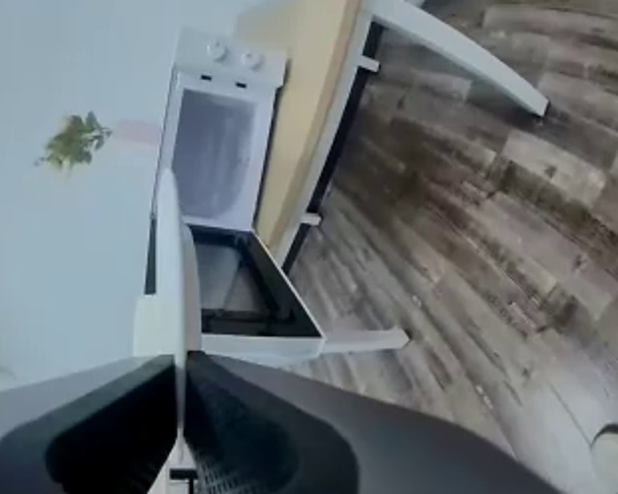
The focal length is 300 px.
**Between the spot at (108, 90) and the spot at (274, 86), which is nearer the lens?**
That would be the spot at (274, 86).

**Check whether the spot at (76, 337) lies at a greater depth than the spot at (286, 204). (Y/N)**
Y

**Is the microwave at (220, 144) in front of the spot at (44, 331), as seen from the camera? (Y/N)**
Y

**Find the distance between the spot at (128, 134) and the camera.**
The camera is 60.6 centimeters from the spot at (128, 134).

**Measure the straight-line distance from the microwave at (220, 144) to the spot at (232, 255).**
Close to 25.8 centimeters.

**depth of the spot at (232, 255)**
Roughly 58.3 centimeters.

